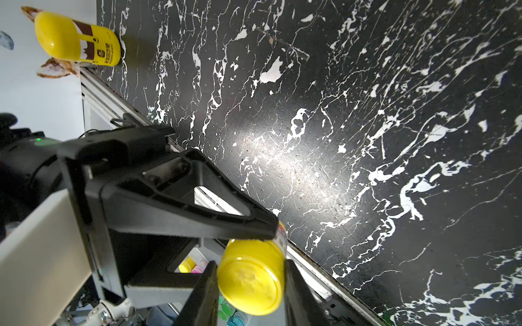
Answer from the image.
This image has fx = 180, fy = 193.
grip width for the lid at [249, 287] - 3 cm.
